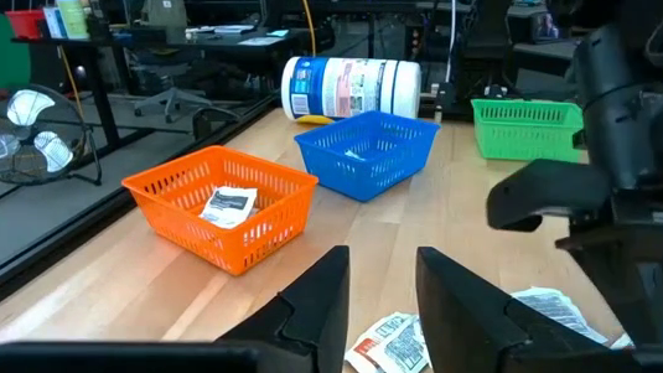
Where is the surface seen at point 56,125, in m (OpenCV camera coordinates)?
(-1.396, -0.308, 2.086)

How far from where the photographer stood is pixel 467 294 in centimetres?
7.4

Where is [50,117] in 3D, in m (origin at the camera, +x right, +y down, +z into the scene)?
(-1.431, -0.353, 2.093)

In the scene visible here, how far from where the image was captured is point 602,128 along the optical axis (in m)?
0.222

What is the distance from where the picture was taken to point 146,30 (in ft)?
6.698

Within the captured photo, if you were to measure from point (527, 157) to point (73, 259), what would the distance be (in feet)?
1.770

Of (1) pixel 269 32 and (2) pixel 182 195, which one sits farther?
(1) pixel 269 32

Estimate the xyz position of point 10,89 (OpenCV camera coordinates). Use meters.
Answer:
(-1.736, -0.523, 2.237)

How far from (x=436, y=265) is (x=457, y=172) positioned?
1.472ft

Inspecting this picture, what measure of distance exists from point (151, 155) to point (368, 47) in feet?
4.803

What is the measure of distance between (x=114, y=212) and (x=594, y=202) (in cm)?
44.3

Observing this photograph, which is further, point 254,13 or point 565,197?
point 254,13

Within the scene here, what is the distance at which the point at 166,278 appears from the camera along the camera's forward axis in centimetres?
34.2

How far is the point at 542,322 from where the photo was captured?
0.206ft

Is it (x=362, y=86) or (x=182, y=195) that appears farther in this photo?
(x=362, y=86)

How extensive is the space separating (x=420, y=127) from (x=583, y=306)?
283 millimetres

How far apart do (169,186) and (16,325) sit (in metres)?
0.172

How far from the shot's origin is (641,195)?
0.666 feet

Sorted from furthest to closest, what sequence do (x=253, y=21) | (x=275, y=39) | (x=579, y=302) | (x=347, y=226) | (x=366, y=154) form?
1. (x=253, y=21)
2. (x=275, y=39)
3. (x=366, y=154)
4. (x=347, y=226)
5. (x=579, y=302)

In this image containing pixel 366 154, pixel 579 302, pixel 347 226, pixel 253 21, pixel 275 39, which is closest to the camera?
pixel 579 302

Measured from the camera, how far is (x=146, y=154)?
7.820 feet

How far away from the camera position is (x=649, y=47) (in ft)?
0.694

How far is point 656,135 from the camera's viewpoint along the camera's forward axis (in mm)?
204
